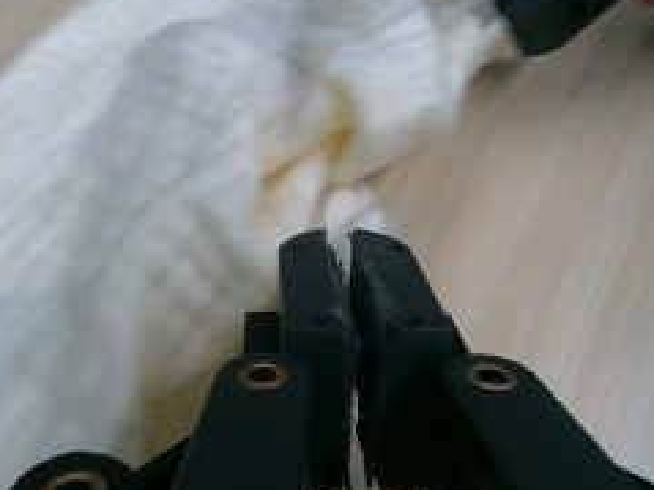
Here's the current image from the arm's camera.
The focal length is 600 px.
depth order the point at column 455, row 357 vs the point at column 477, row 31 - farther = point at column 477, row 31
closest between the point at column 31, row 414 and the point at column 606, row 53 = point at column 31, row 414
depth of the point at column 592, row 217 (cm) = 19.7
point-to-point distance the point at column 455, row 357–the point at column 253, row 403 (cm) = 2.7
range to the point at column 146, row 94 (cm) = 16.5
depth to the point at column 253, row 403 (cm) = 6.6
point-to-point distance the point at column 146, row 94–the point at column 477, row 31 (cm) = 10.4
